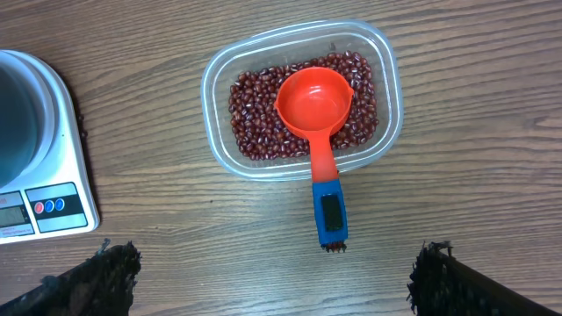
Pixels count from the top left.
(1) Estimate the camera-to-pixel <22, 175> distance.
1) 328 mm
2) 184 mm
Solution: 1)
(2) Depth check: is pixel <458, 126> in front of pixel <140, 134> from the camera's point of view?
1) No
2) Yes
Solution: 2)
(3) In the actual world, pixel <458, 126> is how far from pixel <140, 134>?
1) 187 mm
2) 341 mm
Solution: 2)
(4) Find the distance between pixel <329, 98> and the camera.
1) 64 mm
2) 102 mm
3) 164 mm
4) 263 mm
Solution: 4)
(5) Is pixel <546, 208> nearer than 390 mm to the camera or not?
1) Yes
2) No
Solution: 1)
